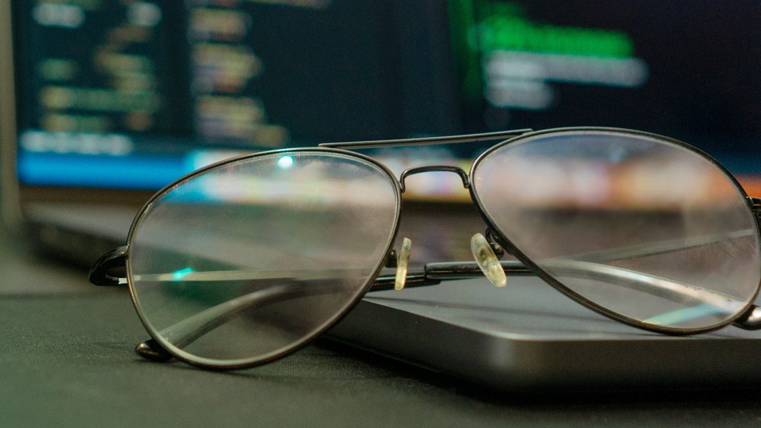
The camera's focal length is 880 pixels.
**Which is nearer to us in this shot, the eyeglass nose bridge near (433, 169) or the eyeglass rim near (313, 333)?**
the eyeglass rim

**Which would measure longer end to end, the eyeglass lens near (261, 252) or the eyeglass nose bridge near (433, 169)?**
the eyeglass lens

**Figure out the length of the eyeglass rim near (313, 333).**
~5.3 centimeters

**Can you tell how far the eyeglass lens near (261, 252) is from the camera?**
~18.6 centimeters

